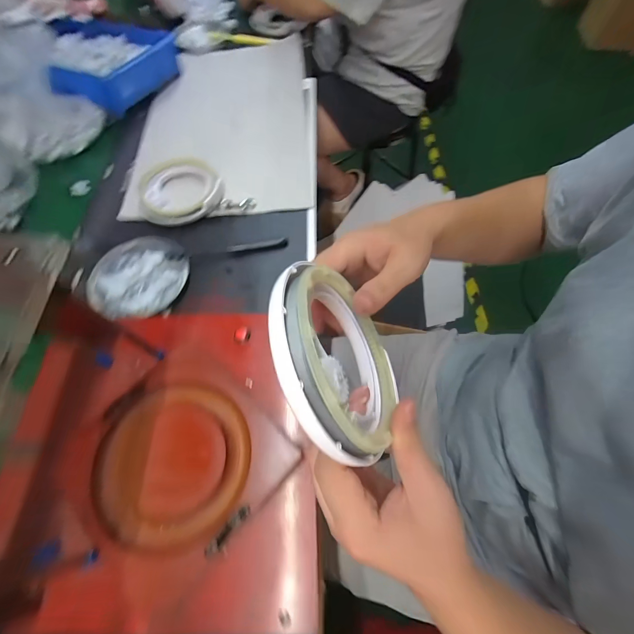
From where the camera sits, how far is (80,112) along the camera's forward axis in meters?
0.561

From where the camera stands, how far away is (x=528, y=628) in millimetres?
238

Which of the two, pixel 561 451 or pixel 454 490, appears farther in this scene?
pixel 454 490

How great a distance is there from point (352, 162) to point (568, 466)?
1.310 m

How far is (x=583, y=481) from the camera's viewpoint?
0.252 metres

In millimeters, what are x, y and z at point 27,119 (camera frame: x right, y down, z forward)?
(-494, -336, 521)

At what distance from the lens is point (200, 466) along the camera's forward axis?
0.859ft

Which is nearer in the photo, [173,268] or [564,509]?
[564,509]

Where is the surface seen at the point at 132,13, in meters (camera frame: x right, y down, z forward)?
(-0.560, -0.921, 0.927)

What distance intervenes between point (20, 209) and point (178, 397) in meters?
0.486

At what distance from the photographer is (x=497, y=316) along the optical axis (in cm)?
118.9

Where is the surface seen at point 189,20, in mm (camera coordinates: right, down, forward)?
(-310, -721, 742)

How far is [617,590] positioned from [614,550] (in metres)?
0.024

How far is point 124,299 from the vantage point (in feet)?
1.355

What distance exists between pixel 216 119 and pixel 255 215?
17.83 inches

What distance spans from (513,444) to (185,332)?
37.9 centimetres

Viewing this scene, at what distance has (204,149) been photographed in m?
0.806

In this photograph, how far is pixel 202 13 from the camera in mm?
754

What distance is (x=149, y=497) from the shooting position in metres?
0.252

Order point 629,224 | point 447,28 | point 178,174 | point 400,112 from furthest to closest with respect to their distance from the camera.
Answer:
point 400,112 → point 447,28 → point 178,174 → point 629,224

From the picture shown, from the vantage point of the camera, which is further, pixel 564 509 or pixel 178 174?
pixel 178 174

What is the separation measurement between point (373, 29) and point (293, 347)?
902 millimetres

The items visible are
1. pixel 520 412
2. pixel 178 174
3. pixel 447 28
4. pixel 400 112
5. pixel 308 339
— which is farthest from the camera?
pixel 400 112
